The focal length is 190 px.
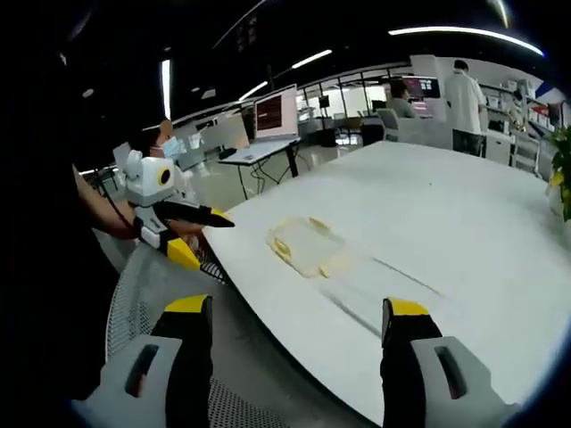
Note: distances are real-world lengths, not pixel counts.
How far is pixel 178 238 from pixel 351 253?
291mm

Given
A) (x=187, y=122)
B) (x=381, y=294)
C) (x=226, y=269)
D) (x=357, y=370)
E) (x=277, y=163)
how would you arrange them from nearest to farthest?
(x=357, y=370), (x=381, y=294), (x=226, y=269), (x=277, y=163), (x=187, y=122)

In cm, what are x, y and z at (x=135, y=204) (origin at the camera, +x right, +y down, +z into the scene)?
(-23.1, -1.8, 20.7)

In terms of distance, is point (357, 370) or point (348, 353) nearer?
point (357, 370)

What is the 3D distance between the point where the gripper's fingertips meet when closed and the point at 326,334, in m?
0.14

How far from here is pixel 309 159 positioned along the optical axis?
4.15m

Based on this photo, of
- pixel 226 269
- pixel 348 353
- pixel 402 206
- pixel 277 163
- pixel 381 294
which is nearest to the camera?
pixel 348 353

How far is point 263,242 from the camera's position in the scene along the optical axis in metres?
0.43

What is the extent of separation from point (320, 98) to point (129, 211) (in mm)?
5446

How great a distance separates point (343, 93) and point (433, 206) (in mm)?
5894

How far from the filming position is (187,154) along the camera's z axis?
485.2cm

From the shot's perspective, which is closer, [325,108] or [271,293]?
[271,293]

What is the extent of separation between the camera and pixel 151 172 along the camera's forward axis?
0.691 feet

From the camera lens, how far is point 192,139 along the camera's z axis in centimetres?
482.3

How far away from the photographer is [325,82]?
476.8cm

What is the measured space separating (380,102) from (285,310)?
5234mm

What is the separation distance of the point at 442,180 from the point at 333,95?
5.75m

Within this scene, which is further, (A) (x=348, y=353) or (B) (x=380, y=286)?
(B) (x=380, y=286)

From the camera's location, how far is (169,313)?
0.08 meters

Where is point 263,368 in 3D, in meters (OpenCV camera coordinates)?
(-0.037, 0.201, 0.187)

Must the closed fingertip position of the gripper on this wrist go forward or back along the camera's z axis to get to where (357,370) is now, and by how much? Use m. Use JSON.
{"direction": "forward", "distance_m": 0.032}

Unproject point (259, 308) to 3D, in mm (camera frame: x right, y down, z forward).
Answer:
(-53, 149, 275)

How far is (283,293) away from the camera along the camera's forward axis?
0.965 feet

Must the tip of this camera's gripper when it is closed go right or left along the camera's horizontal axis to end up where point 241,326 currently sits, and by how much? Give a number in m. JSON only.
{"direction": "left", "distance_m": 0.091}

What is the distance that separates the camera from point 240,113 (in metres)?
4.99

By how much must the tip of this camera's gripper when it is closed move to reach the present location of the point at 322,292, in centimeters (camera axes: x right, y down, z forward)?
(3.7, 6.5, 15.3)

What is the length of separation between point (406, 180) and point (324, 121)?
528.2cm
